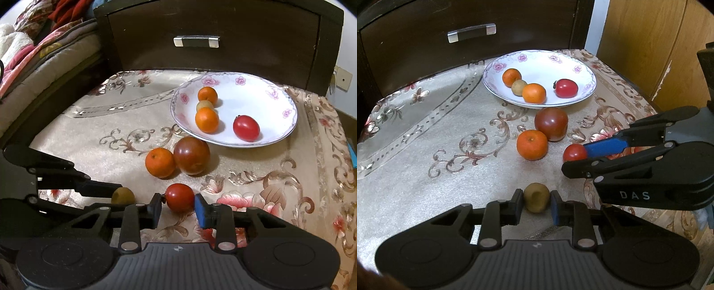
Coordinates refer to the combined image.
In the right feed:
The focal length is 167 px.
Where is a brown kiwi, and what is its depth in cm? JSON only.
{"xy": [536, 197], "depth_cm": 14.7}
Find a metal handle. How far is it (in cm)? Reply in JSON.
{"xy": [472, 32], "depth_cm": 22.4}
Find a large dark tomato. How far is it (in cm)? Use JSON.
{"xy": [551, 124], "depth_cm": 18.6}
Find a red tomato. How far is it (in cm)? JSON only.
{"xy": [567, 88], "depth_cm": 23.1}
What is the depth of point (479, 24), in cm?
22.9
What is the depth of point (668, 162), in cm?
7.5
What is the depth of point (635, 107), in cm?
26.5
